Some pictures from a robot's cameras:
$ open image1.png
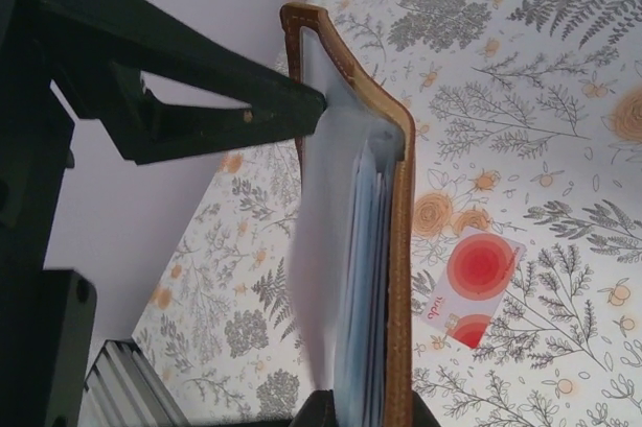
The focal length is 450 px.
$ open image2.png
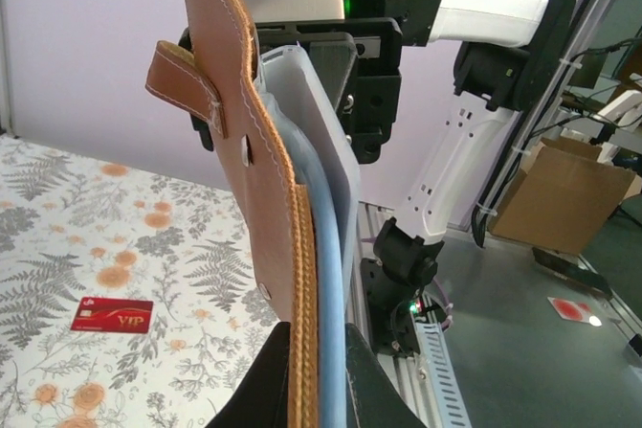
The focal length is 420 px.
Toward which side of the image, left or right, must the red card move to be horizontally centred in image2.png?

Right

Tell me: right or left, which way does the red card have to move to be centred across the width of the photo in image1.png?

Left

